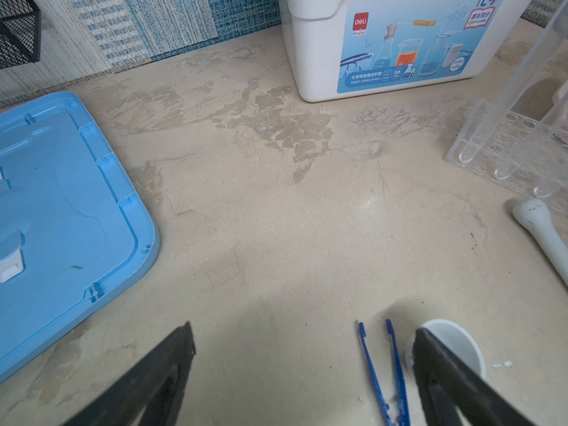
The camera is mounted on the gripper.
Sweeping a sheet leftward across the whole view, which ends up covered last: the blue tweezers near (404, 411) or the test tube near (536, 59)?
a. the test tube b. the blue tweezers

b. the blue tweezers

Sorting the blue tweezers near (404, 411) and the test tube near (536, 59) by pixel x in descending order, which comes first, the blue tweezers near (404, 411) or the test tube near (536, 59)?
a. the blue tweezers b. the test tube

b. the test tube

Scanning the photo from top to bottom, do you reach the test tube near (536, 59) before the blue tweezers near (404, 411)?
a. yes b. no

a. yes

